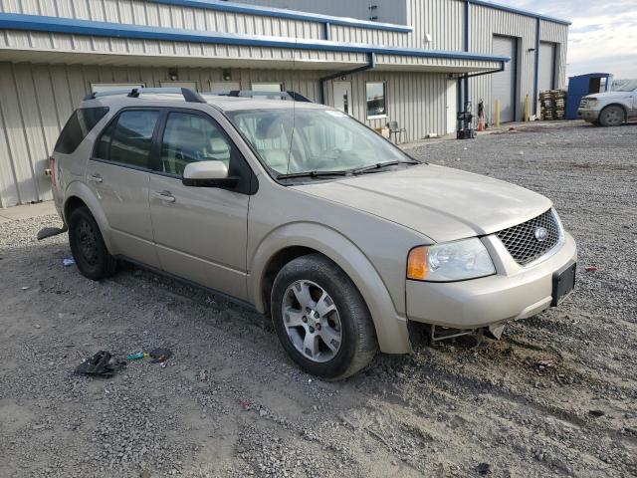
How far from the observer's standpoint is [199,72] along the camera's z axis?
13203 mm

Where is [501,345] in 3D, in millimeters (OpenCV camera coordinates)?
(1284, 745, 3670)

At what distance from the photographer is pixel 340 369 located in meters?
3.14

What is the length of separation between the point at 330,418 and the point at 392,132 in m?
18.1

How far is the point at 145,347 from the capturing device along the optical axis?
392 cm

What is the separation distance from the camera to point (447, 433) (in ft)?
9.10

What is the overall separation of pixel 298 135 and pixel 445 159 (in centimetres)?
1083

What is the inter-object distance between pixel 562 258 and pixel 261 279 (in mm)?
1950

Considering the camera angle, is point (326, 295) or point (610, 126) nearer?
point (326, 295)

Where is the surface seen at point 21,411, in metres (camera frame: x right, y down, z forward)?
(-1.77, 1.03, 3.11)

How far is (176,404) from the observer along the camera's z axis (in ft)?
10.3

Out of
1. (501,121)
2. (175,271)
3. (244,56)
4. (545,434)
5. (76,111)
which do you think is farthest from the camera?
(501,121)

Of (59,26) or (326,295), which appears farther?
(59,26)

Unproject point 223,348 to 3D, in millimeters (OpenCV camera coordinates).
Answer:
(-699, 801, 3838)

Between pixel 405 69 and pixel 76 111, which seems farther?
pixel 405 69

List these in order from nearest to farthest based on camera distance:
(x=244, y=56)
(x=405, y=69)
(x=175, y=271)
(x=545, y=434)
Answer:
(x=545, y=434) → (x=175, y=271) → (x=244, y=56) → (x=405, y=69)

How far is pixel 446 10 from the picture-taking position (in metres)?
24.7

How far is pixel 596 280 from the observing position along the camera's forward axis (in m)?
4.72

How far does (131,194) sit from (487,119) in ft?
87.2

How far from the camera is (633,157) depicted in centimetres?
1227

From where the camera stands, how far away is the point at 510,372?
10.8 feet

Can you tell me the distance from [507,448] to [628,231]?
4.68 metres

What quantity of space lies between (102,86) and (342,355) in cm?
1032
